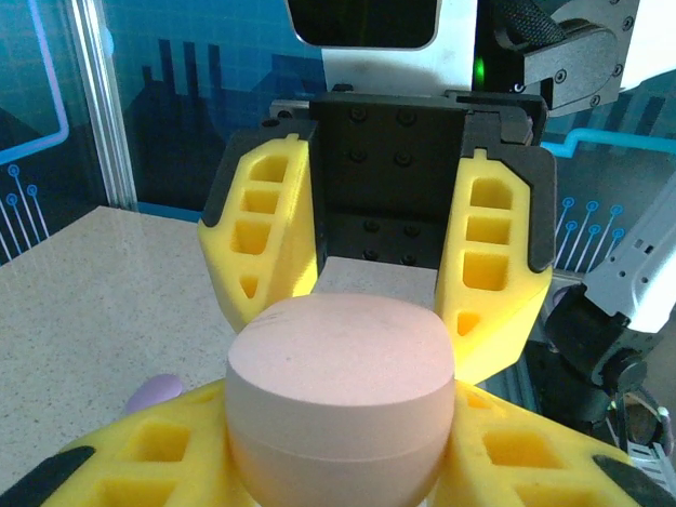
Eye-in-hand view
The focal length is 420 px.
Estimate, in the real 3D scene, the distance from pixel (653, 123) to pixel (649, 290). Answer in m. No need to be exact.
0.37
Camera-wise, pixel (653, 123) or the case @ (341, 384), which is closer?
case @ (341, 384)
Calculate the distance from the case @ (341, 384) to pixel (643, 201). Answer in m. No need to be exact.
0.75
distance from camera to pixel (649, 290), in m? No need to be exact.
0.36
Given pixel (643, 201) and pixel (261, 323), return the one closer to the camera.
pixel (261, 323)
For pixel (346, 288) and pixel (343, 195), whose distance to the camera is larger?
pixel (346, 288)
